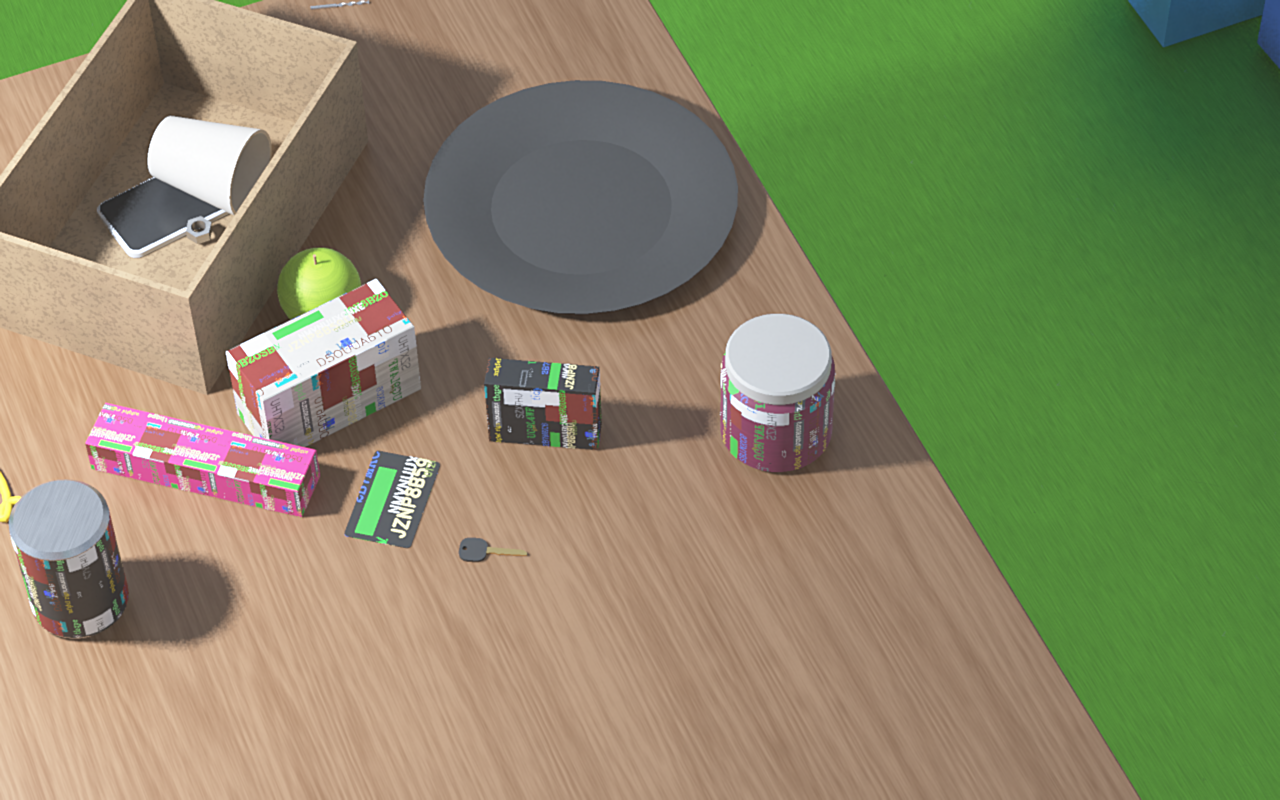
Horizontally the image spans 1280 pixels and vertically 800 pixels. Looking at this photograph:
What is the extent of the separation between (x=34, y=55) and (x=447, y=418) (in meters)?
1.42

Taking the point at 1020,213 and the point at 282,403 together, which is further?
the point at 1020,213

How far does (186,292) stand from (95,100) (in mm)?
271

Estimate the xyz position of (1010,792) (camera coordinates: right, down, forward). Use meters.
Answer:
(0.269, 0.285, 2.299)

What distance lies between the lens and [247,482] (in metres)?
2.45

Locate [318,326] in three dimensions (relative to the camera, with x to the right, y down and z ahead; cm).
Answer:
(-25.2, -5.8, 247.9)

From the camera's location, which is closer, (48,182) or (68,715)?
(68,715)

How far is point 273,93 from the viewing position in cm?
270.4

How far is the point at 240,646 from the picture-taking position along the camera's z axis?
94.03 inches

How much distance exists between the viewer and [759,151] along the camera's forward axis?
364.4 centimetres

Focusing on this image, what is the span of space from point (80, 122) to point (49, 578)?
1.532 feet

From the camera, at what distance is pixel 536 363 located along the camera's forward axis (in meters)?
2.46

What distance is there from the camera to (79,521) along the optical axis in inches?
91.60

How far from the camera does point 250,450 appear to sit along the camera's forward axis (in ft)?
8.07

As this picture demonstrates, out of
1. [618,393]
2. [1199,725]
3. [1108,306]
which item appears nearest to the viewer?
[618,393]

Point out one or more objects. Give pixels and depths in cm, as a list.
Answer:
- key (481, 550): 243.7 cm
- plate (580, 196): 266.3 cm

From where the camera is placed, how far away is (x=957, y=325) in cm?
347.7

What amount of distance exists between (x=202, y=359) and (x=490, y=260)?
0.26 meters
